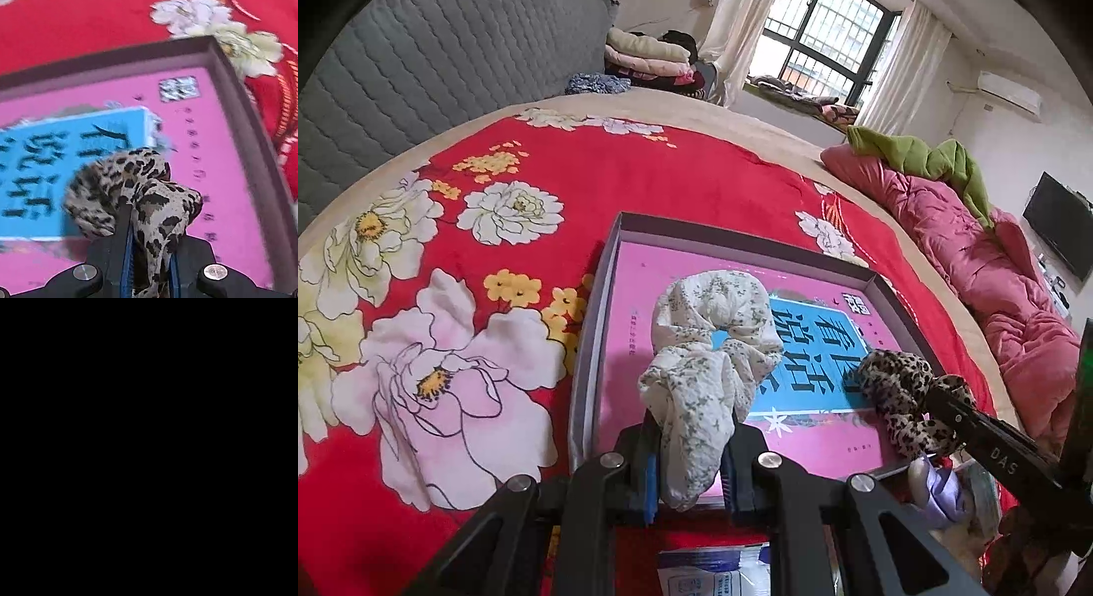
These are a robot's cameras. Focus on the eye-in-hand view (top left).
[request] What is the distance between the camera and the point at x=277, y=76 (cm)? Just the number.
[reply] 24
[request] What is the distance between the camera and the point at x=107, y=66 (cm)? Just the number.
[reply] 27
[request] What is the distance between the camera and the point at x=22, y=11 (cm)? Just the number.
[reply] 44
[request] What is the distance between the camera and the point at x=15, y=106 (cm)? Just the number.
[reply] 28
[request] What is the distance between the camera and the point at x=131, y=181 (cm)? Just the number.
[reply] 13
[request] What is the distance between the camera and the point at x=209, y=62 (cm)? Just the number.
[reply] 26
